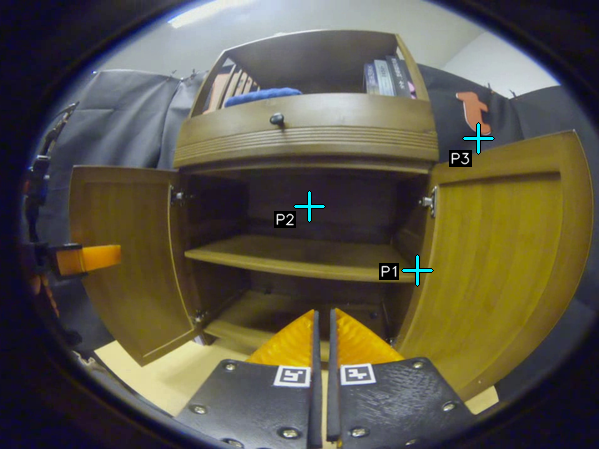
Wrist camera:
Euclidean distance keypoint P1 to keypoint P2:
36.2 centimeters
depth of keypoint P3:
51.4 centimeters
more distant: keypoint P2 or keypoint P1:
keypoint P2
